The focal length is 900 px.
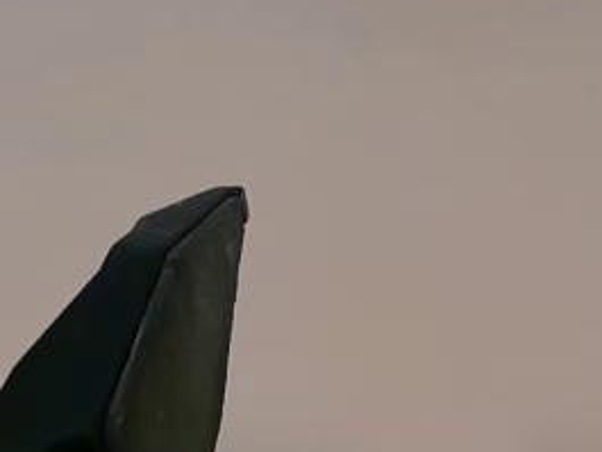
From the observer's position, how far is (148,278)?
3.76 inches

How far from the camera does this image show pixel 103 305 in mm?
92

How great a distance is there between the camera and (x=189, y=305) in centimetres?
10.2

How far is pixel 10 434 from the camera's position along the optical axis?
0.080 metres
